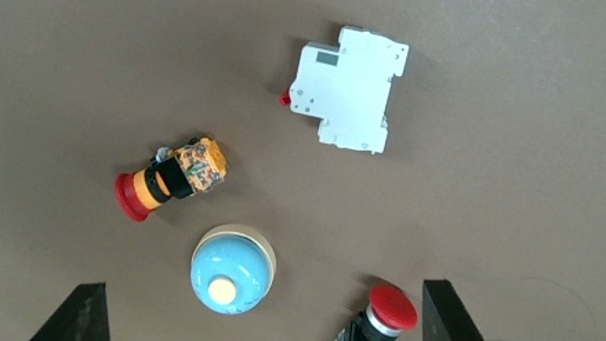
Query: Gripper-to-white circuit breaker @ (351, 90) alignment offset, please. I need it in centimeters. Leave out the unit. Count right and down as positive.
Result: 4.6, -4.2
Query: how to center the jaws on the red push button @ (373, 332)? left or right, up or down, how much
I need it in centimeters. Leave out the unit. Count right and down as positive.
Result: 6.5, 13.1
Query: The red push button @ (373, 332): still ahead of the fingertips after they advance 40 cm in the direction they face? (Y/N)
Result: N
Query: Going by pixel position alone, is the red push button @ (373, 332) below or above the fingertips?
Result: below
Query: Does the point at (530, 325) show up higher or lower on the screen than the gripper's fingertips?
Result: lower
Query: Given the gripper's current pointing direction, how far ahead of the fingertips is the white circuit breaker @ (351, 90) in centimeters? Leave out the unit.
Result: 18.8
